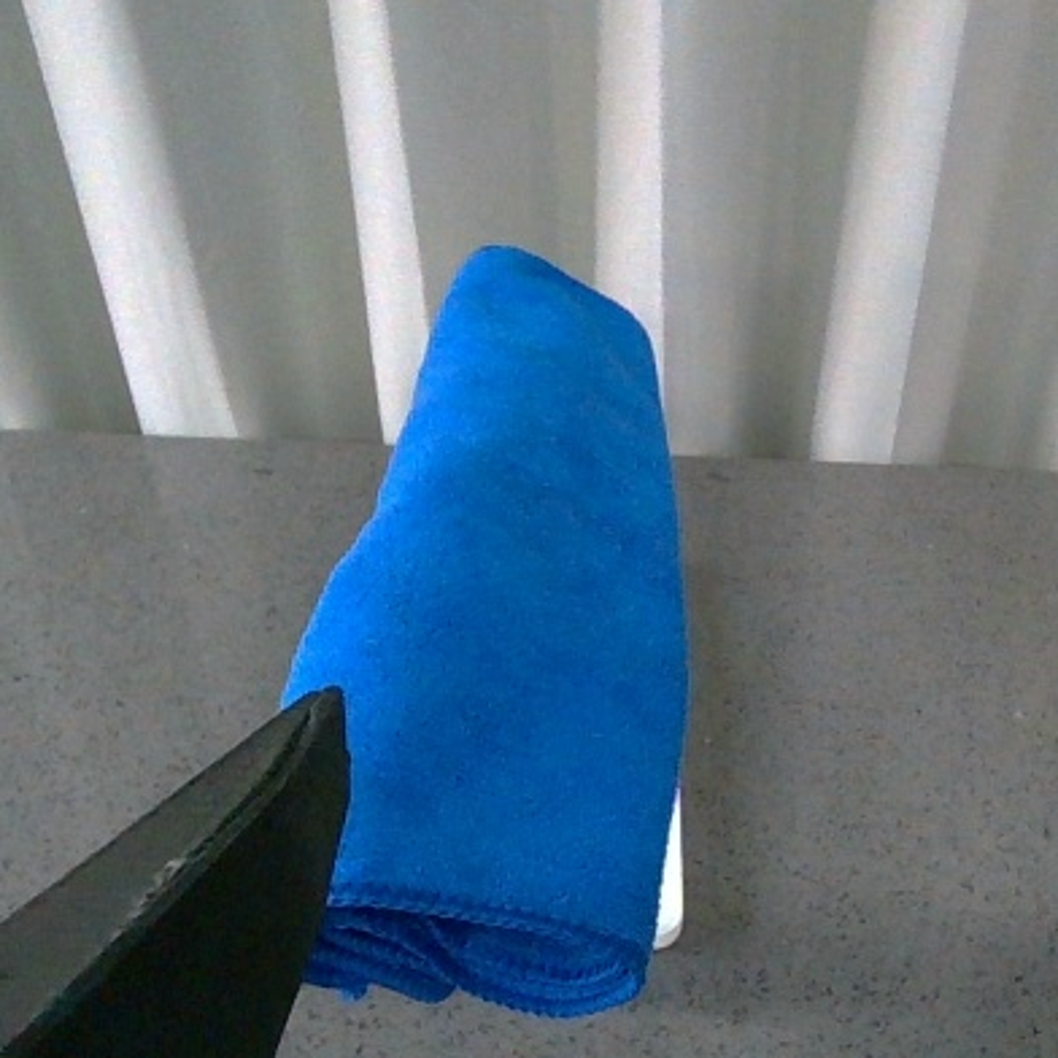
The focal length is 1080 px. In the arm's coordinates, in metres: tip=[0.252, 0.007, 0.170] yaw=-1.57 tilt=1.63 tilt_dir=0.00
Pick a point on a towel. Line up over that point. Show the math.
Towel: at (522, 630)
Going straight down, the gripper lands: below the picture
Gap right in the picture ≈ -0.051 m
Gap up in the picture ≈ 0.184 m
Picture right, in the arm's axes = (cos(yaw), sin(yaw)) = (cos(-1.57), sin(-1.57)) = (0.001, -1.000)
Picture up, in the arm's axes = (-sin(yaw), cos(yaw)) = (1.000, 0.001)
Move = gap right * picture right + gap up * picture up = -0.051 * (0.001, -1.000) + 0.184 * (1.000, 0.001) = (0.184, 0.051) m
New position = tip + move = (0.252, 0.007) + (0.184, 0.051) = (0.436, 0.058) m
Distance to move = sqrt(0.184^2 + 0.051^2) = 0.191 m
Lined up before the move (within 0.02 m)? 0.191 >= 0.02, so no
